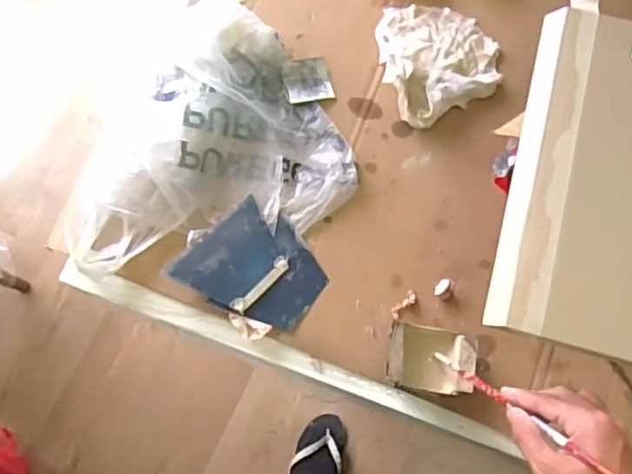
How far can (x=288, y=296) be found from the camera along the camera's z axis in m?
0.69

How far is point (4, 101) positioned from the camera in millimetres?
1959

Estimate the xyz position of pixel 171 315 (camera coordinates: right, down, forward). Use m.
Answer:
(-0.171, 0.093, 0.676)

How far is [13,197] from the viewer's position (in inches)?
61.53

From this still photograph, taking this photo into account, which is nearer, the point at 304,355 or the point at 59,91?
the point at 304,355

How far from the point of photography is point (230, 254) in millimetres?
691

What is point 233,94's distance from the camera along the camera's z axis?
28.05 inches

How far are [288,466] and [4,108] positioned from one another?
155.1cm

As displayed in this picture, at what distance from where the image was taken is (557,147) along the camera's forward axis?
0.51 metres

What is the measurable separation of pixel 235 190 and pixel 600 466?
484 mm

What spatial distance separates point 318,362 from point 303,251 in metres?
0.13

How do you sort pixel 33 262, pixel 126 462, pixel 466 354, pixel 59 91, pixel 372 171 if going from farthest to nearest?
pixel 59 91 → pixel 33 262 → pixel 126 462 → pixel 372 171 → pixel 466 354

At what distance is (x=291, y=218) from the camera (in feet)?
2.34

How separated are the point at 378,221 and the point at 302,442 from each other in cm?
83.3

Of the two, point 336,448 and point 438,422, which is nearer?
point 438,422

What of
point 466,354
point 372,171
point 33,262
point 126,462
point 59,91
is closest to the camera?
point 466,354

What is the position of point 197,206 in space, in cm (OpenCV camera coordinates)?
(-14.4, -3.7, 70.3)

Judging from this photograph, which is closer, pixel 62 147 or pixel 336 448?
pixel 336 448

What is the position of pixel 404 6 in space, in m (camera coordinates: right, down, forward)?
(0.119, -0.312, 0.806)

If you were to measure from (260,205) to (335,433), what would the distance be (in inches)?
33.08

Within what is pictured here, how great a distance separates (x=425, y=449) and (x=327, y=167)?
35.11 inches

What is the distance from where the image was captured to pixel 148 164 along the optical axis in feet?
2.26

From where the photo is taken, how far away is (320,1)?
80.2 cm
